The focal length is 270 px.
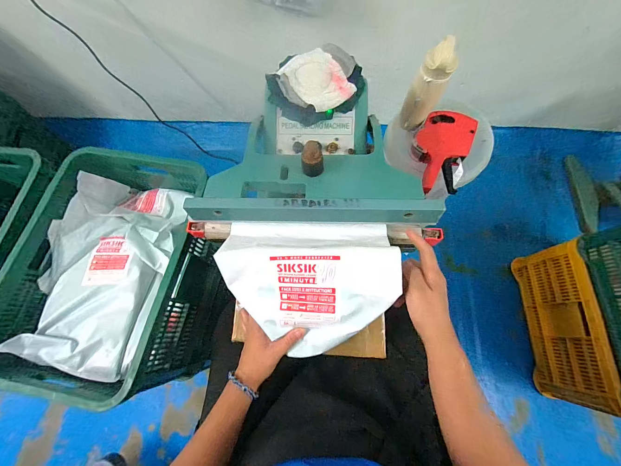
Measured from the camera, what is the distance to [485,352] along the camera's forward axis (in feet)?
3.274

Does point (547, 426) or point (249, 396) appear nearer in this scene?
point (249, 396)

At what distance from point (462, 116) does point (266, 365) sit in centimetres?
69.6

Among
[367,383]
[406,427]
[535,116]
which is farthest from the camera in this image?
[535,116]

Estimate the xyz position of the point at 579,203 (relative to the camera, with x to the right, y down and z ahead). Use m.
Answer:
(1.195, -0.133, 1.179)

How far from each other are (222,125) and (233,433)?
4.237 feet

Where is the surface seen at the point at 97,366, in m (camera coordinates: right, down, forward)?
(-0.436, 0.273, 0.543)

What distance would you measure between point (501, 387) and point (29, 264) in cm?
143.6

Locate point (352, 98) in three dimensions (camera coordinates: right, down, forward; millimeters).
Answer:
(70, -222, 437)

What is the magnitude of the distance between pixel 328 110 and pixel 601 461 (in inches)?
55.49

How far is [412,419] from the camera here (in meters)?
0.387

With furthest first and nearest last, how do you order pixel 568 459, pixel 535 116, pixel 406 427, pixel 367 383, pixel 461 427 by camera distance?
pixel 535 116, pixel 568 459, pixel 367 383, pixel 406 427, pixel 461 427

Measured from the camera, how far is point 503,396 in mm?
944

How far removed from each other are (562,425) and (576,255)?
591mm

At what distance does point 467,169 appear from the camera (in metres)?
0.680

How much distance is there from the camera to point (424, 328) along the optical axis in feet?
1.127

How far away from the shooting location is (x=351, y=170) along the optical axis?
15.45 inches

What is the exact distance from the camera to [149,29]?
0.961 m

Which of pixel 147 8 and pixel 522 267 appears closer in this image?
pixel 147 8

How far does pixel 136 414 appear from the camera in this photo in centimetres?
96.8

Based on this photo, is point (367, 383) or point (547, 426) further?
point (547, 426)

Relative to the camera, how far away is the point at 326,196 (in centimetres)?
37.0

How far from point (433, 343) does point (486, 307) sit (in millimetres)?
891
